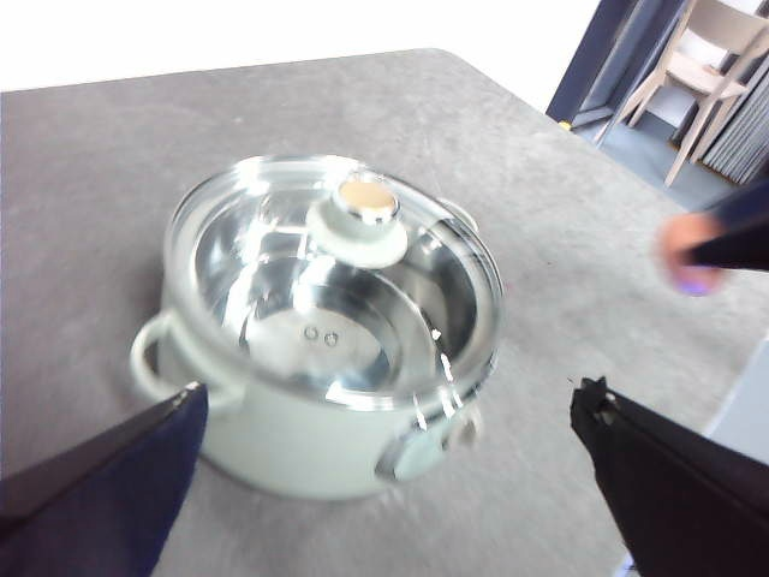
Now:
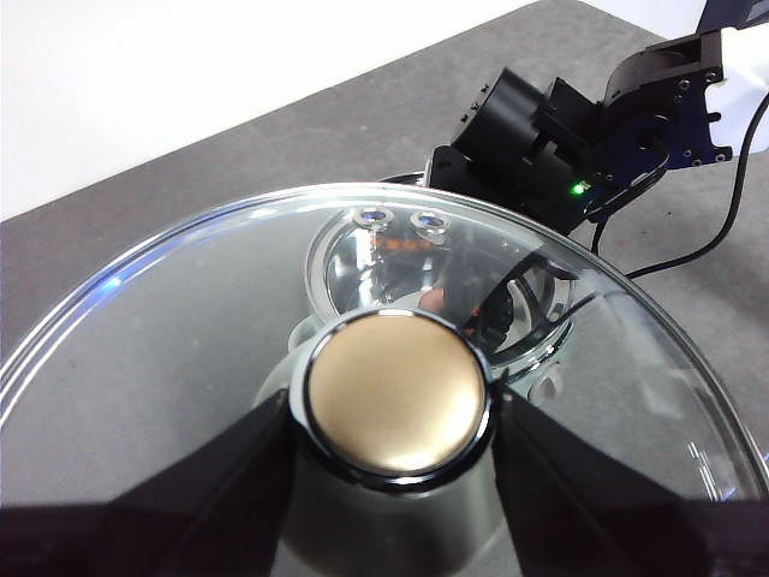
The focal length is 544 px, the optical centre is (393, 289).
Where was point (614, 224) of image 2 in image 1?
[500, 266]
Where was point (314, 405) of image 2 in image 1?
moved
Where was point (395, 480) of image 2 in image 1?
moved
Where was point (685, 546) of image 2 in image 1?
on the gripper
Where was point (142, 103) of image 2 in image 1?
out of view
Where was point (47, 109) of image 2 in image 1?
out of view
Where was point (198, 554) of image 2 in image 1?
on the gripper
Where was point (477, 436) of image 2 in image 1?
moved
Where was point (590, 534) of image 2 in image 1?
on the gripper
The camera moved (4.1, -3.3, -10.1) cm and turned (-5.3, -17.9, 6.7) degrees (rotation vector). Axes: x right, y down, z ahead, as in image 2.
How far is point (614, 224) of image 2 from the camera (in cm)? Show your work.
Match in image 1: (500, 266)
Lens distortion: small
Corrected for the turn = (500, 266) rotated by (5.3, 17.9, -6.7) degrees = (689, 184)
Shift in x = 689 - 614 = 75 px
Pixels from centre = 689 - 393 = 296 px
Depth = (focal length * move right - pixels from centre * move ahead) / shift = (544 * 4.1 - 296 * (-10.1)) / 75 = (2230.4 - (-2989.6)) / 75 = 5220 / 75 = 69.6 cm
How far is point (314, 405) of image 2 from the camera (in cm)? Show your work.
Match in image 1: it moved, so can't triangulate
Depth: about 10.7 cm
